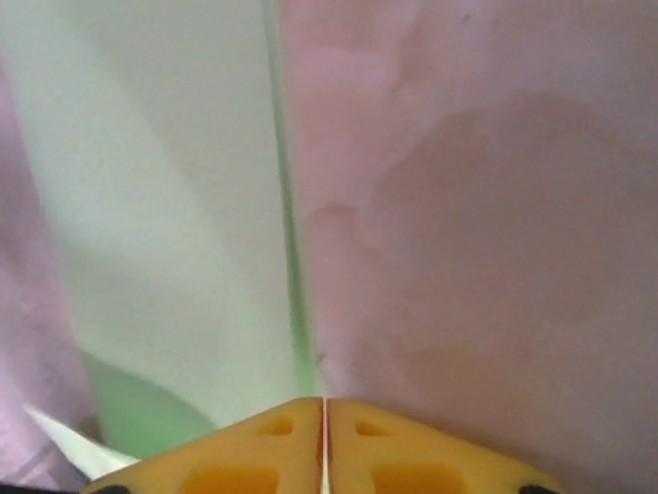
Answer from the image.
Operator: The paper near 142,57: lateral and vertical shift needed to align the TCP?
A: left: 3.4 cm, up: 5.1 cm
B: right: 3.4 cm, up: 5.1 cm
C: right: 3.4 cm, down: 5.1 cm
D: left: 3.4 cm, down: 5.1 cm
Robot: A
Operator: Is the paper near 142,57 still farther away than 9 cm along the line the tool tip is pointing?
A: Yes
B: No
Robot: B
